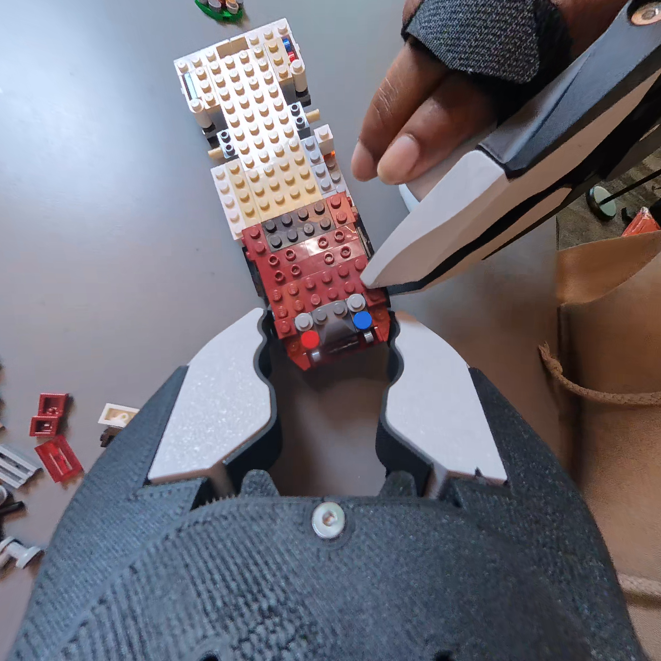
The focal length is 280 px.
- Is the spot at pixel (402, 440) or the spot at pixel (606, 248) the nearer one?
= spot at pixel (402, 440)
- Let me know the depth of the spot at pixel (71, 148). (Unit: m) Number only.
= 0.138
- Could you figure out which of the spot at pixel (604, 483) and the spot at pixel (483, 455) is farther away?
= spot at pixel (604, 483)
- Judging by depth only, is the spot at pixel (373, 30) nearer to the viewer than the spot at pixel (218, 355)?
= No.
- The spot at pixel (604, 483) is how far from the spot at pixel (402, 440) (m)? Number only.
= 0.191
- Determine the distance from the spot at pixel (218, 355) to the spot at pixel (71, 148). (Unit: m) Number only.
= 0.141
